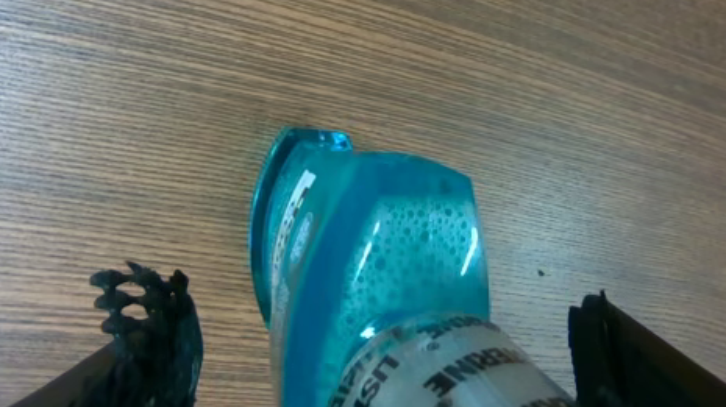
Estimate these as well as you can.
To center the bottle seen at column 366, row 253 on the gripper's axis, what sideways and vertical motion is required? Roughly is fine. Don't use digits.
left: four millimetres, then up: fourteen millimetres
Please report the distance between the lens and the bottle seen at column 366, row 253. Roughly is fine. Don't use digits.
ninety-three millimetres
